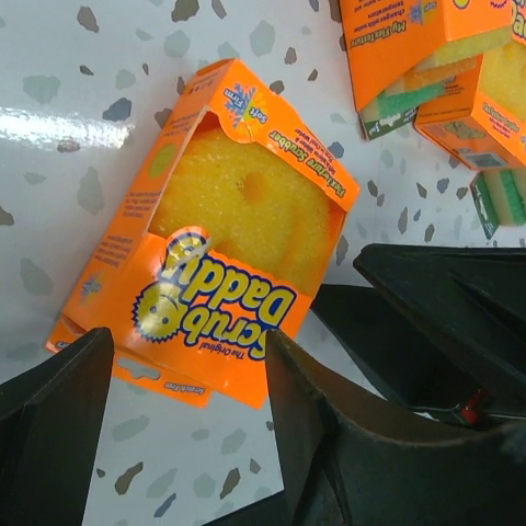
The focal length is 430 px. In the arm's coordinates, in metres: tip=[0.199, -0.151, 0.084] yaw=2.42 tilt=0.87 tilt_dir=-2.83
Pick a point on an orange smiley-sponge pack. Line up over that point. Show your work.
Orange smiley-sponge pack: at (212, 254)
Where the gripper would land: (148, 317)
Gap right in the picture ≈ 0.030 m
Gap up in the picture ≈ 0.025 m
Picture right, in the arm's axes = (cos(yaw), sin(yaw)) = (cos(2.42), sin(2.42)) = (-0.751, 0.661)
Picture up, in the arm's axes = (-sin(yaw), cos(yaw)) = (-0.661, -0.751)
Move = gap right * picture right + gap up * picture up = 0.030 * (-0.751, 0.661) + 0.025 * (-0.661, -0.751) = (-0.039, 0.001) m
Goal = tip + move = (0.199, -0.151) + (-0.039, 0.001) = (0.160, -0.150) m
Length of the move = sqrt((-0.039)^2 + 0.001^2) = 0.039 m
Lined up before moving (within 0.02 m)? 0.039 >= 0.02, so no
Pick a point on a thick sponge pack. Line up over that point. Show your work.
Thick sponge pack: at (265, 216)
Where the gripper would land: (148, 317)
Gap right in the picture ≈ 0.061 m
Gap up in the picture ≈ 0.041 m
Picture right, in the arm's axes = (cos(yaw), sin(yaw)) = (cos(2.42), sin(2.42)) = (-0.751, 0.661)
Picture up, in the arm's axes = (-sin(yaw), cos(yaw)) = (-0.661, -0.751)
Move = gap right * picture right + gap up * picture up = 0.061 * (-0.751, 0.661) + 0.041 * (-0.661, -0.751) = (-0.073, 0.010) m
Goal = tip + move = (0.199, -0.151) + (-0.073, 0.010) = (0.126, -0.141) m
Length of the move = sqrt((-0.073)^2 + 0.010^2) = 0.074 m
Lined up before moving (within 0.02 m)? 0.074 >= 0.02, so no
